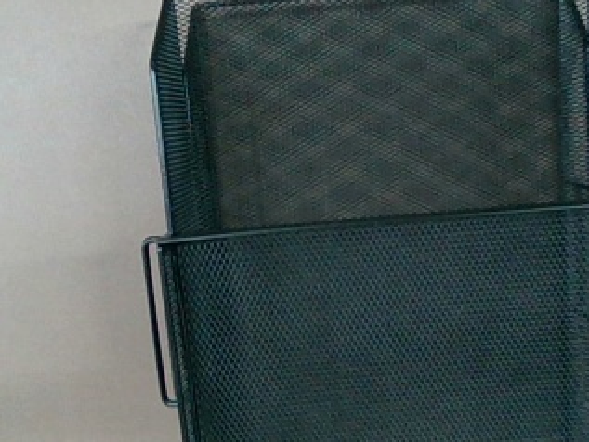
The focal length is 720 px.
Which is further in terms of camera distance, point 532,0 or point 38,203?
point 38,203

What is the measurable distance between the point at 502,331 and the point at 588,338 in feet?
0.194

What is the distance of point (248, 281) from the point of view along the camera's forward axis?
1.639 feet

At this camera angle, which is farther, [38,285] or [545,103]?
[38,285]

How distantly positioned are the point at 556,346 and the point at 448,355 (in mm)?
76

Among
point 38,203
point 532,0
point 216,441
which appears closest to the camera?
point 216,441

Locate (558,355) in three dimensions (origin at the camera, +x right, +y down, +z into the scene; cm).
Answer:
(18.5, 9.5, 49.6)

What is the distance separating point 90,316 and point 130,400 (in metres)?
0.067

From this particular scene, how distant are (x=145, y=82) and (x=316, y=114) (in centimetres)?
11.7

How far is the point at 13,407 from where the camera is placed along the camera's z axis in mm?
522

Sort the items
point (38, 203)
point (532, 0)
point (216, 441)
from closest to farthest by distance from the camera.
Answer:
1. point (216, 441)
2. point (532, 0)
3. point (38, 203)

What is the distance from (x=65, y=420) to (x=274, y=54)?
0.984ft

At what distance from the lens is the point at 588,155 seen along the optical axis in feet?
1.388

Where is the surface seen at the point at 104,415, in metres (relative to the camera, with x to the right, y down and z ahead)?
(-0.137, 0.141, 0.520)

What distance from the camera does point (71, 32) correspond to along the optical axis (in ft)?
1.596

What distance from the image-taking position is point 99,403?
0.519m

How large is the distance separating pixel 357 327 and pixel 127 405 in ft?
0.576

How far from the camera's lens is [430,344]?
500 millimetres

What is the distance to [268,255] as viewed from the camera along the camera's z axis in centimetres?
49.6

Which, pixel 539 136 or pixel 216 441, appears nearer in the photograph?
pixel 216 441

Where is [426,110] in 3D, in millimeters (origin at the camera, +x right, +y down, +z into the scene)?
(89, -74, 483)

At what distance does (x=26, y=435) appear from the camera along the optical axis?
1.720ft

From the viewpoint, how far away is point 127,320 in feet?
1.674
